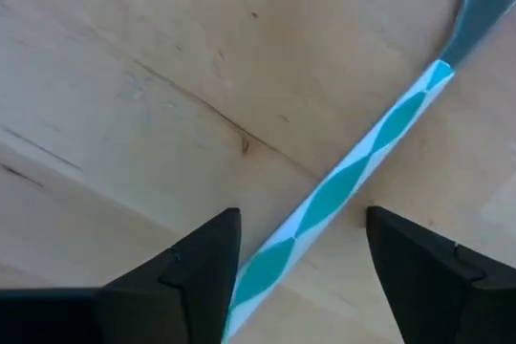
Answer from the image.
do i go right to grab the slim teal-patterned utensil?
1. Yes
2. No
=> 2
in my own camera frame should I move up or down so I'm pointing straight at the slim teal-patterned utensil
1. down
2. up
=> 1
